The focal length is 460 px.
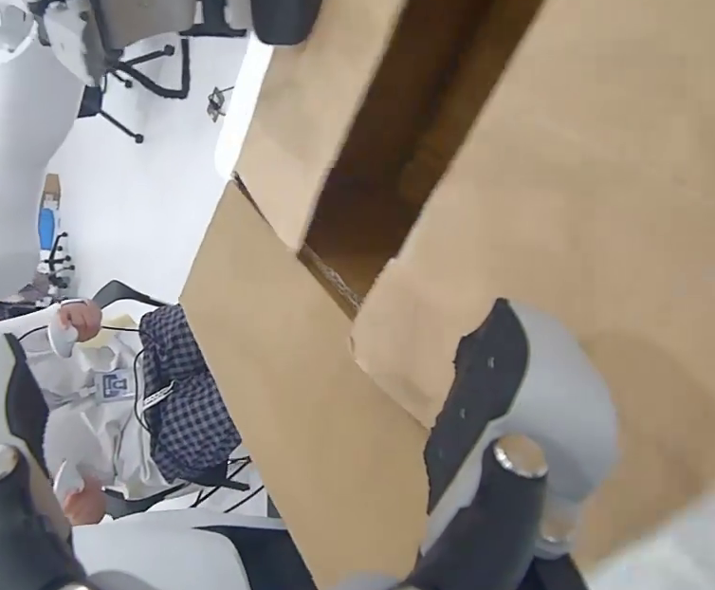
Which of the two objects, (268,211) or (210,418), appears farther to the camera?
(210,418)

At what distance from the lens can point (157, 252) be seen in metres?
2.335

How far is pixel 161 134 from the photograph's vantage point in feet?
7.713

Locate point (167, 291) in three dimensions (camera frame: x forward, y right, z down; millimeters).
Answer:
(2227, -1003, -23)

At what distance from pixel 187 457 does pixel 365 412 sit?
0.812 meters

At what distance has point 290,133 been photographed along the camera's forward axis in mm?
265

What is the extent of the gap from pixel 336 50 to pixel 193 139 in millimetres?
2109

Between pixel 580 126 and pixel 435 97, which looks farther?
pixel 435 97

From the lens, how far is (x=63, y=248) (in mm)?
3787

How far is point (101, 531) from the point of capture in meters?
0.402

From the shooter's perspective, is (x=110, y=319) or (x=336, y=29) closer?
(x=336, y=29)

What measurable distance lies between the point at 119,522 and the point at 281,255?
0.366m

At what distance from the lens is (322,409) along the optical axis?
250 millimetres

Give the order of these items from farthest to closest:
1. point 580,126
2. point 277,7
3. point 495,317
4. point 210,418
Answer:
point 210,418
point 277,7
point 580,126
point 495,317

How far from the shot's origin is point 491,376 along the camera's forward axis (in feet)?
0.309

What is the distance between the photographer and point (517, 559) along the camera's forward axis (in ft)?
0.218

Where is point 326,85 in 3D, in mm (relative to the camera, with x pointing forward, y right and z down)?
(239, -17, -110)

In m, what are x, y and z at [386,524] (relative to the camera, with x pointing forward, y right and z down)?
(0.216, 0.013, 0.109)

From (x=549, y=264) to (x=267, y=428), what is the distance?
194mm

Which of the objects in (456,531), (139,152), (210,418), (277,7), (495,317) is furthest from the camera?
(139,152)

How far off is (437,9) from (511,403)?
0.999ft

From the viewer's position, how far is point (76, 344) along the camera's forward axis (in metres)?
0.903

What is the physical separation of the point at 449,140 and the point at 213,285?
20.8 centimetres
